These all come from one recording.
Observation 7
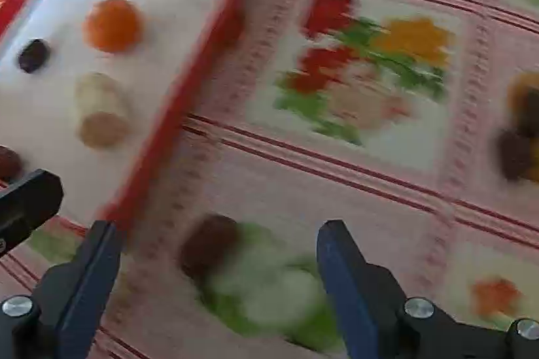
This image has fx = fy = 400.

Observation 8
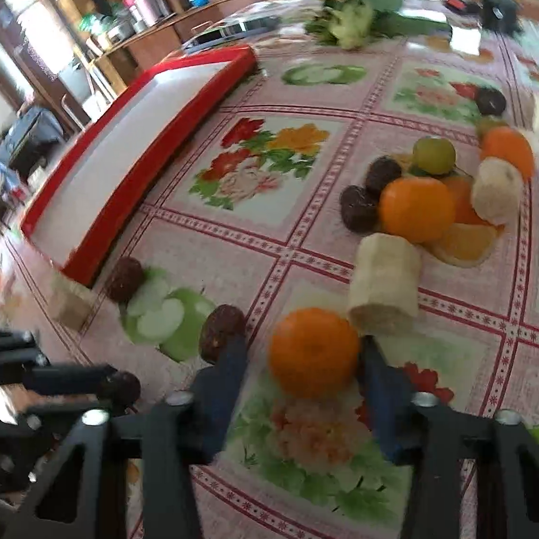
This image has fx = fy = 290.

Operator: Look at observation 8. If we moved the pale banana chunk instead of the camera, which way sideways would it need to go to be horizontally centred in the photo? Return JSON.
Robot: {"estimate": "left"}
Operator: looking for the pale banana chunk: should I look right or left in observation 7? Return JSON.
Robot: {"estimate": "left"}
